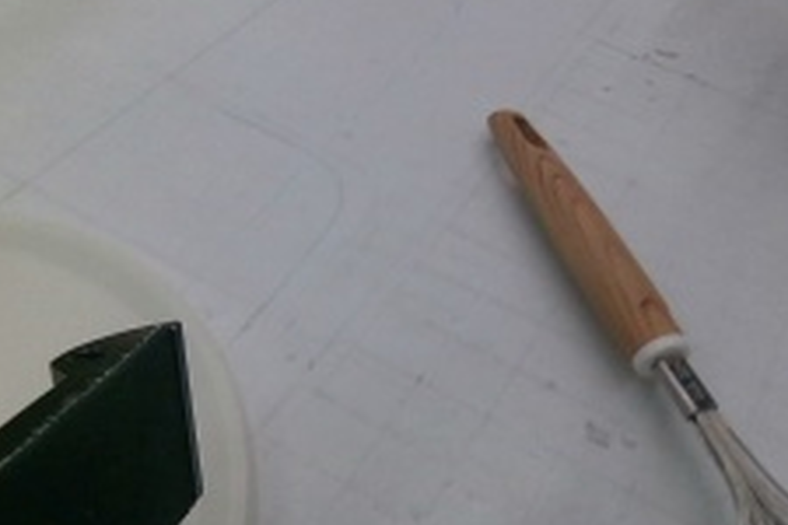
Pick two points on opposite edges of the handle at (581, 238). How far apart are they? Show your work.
Actual size ~ 2.0 cm
Opposite edges: (557, 255), (606, 222)
Size in the image = sqrt((606 - 557)**2 + (255 - 222)**2) = 59 px
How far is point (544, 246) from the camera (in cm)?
26.9
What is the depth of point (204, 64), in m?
0.305
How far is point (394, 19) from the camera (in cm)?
34.0
